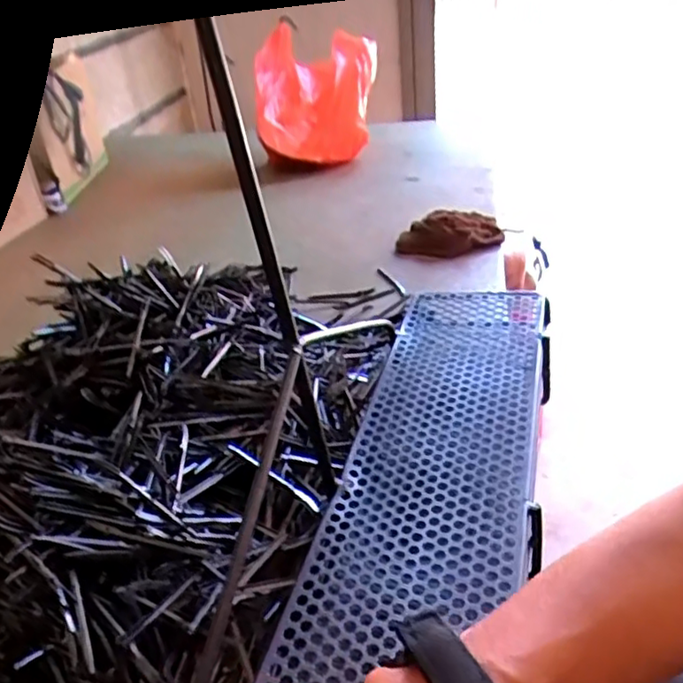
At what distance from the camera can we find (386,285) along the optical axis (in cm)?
87.4

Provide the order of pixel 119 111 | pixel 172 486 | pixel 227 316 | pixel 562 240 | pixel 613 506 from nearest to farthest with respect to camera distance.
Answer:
pixel 172 486 < pixel 227 316 < pixel 562 240 < pixel 613 506 < pixel 119 111

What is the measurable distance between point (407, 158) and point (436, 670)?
3.384ft

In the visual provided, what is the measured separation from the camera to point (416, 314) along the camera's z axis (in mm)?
679

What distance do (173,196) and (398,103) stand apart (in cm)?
75.3

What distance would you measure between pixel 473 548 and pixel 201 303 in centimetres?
37.3

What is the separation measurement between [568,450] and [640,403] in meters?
0.24

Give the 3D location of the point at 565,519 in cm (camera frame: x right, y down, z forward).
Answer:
(44.0, 35.0, 127.2)

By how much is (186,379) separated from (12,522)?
0.18 meters

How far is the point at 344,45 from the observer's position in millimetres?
1221

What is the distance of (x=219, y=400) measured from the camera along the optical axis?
58.8 cm

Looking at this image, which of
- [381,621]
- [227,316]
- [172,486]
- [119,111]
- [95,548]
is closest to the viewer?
[381,621]

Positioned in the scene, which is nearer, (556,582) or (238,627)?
(556,582)

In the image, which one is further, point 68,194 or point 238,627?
point 68,194

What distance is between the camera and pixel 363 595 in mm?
410

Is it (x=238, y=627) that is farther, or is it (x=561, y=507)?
(x=561, y=507)

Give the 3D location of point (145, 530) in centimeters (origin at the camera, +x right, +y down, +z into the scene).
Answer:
(-14.0, 13.5, 46.2)

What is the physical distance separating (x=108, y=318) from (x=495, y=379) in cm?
36.3

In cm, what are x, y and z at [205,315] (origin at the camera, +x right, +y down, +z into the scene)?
(-13.9, -2.7, 66.5)

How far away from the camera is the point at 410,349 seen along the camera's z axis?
2.085ft

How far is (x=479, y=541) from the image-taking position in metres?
0.43

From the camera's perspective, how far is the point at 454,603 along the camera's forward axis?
0.40 meters

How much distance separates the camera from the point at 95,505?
470 millimetres
